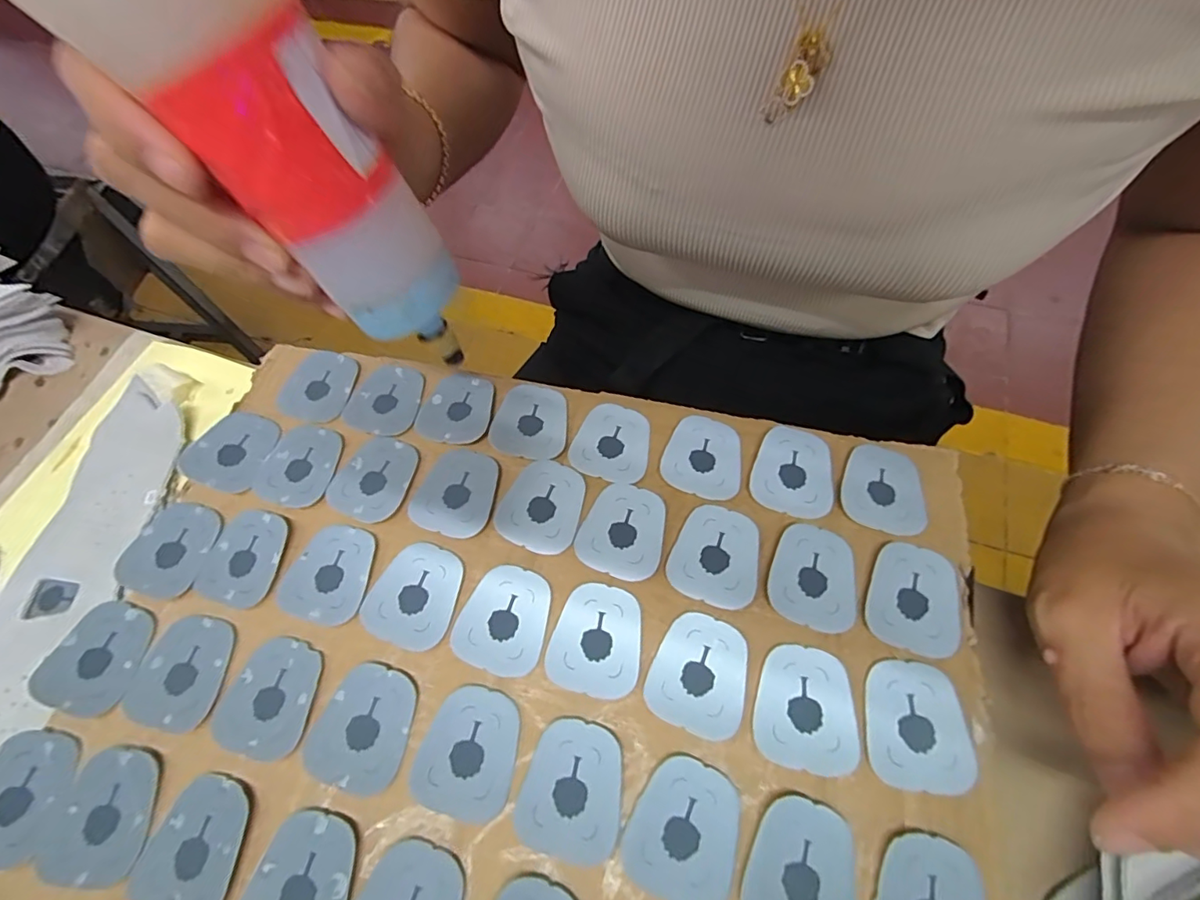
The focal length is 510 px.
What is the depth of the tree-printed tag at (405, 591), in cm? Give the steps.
Edges: (436, 545), (393, 645)
Real span ≈ 4.2 cm
Apparent span = sqrt((436 - 393)^2 + (645 - 545)^2) = 109 px
Distance from the camera = focal length * real span / apparent span = 510 * 4.2 / 109 = 19.7 cm
